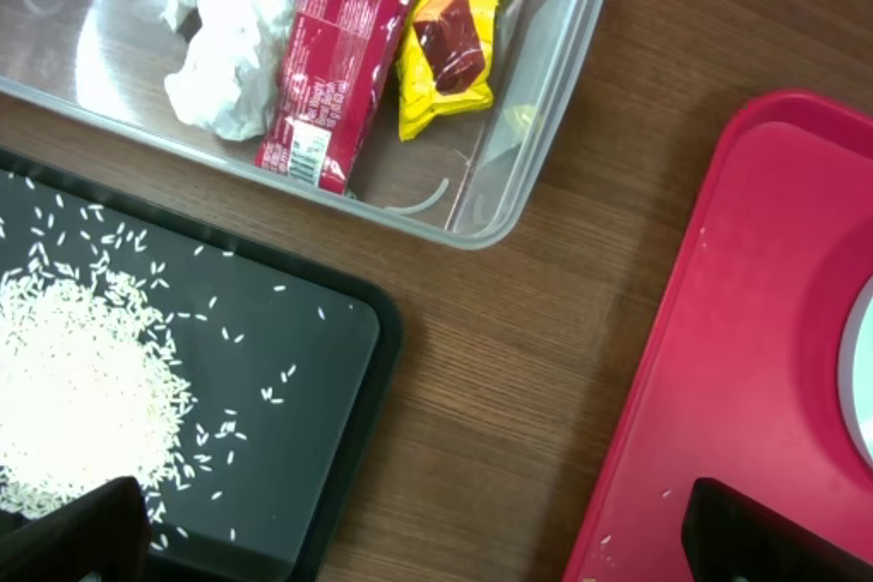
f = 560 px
Operator: in gripper frame, up/down to the red wrapper near (344, 36) in cm?
Robot: up by 7.3
Operator: how far is the black tray near (211, 576) off the gripper line vertically in the hand cam
In cm, please.
Robot: down by 18.3
Operator: side-to-side offset of the yellow wrapper near (444, 65) from fingertips
In cm, please.
Robot: right by 1.1
Operator: What is the current distance between the fingertips and the white tissue near (223, 88) in cm? Just the number.
Robot: 21.0
Operator: In the wrist cam view, is the yellow wrapper near (444, 65) up or down from where the gripper points, and by how much in cm?
Robot: up by 6.0
Operator: Should the end effector go left or right so it's aligned with the red wrapper near (344, 36)?
Robot: left
Operator: Horizontal alignment with the black tray near (211, 576) requires moving which way, left or right?
Robot: left
Operator: distance gripper fingertips→the red tray near (827, 189) in cm? Just the number.
Robot: 35.2
